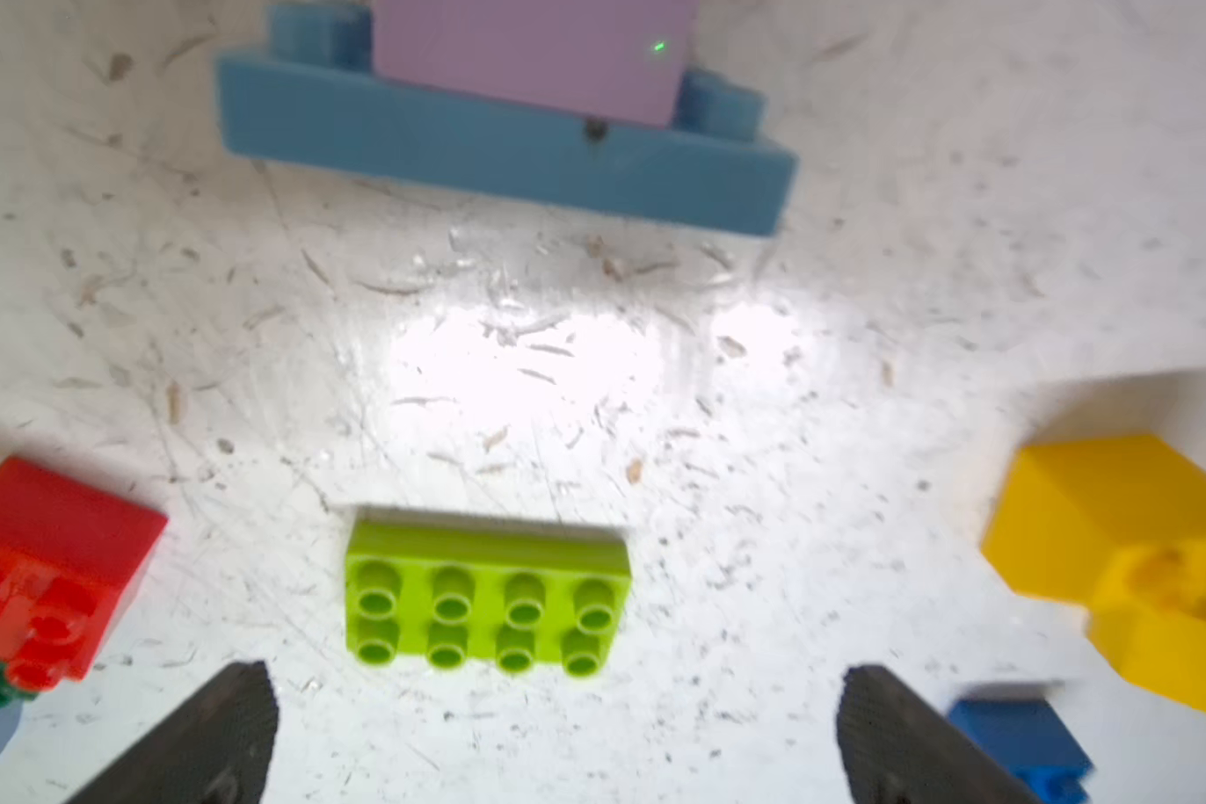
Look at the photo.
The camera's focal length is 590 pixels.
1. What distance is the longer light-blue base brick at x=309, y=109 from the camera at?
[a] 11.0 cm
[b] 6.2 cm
b
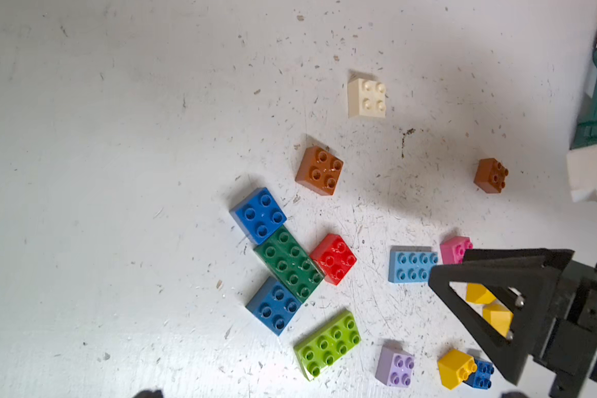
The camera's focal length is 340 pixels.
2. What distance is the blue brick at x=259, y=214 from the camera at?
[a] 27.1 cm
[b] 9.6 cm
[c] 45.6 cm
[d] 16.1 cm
a
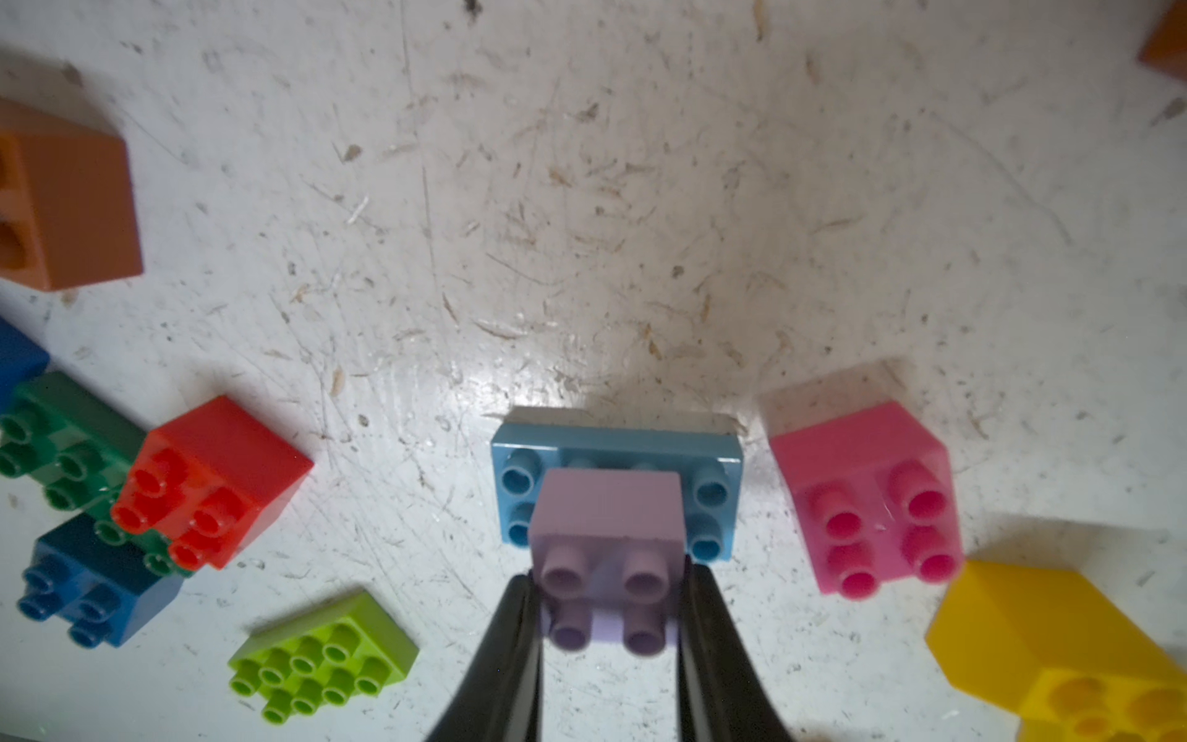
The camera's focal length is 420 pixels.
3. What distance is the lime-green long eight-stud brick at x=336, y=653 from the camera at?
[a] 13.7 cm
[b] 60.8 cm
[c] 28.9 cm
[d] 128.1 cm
a
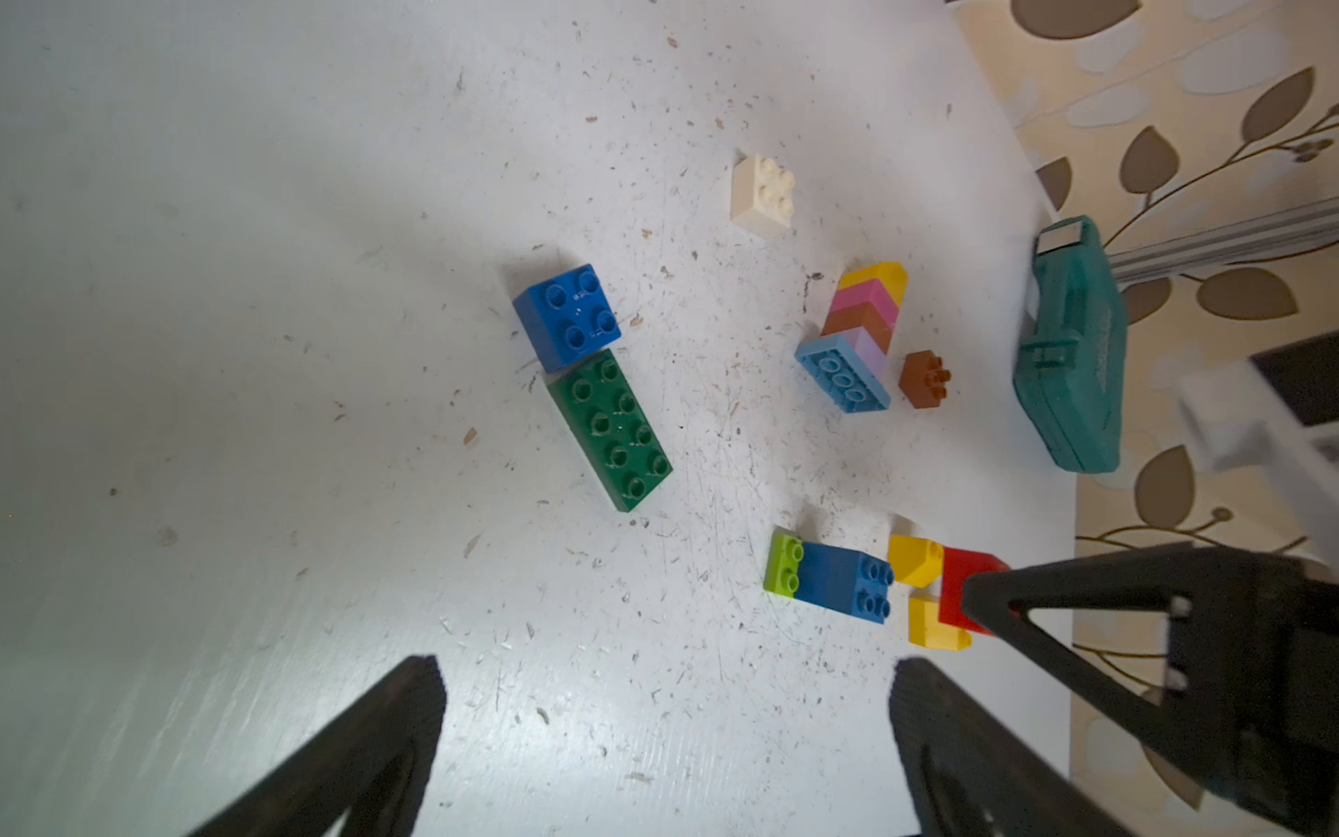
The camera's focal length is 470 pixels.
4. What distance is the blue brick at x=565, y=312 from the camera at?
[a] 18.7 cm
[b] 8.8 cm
a
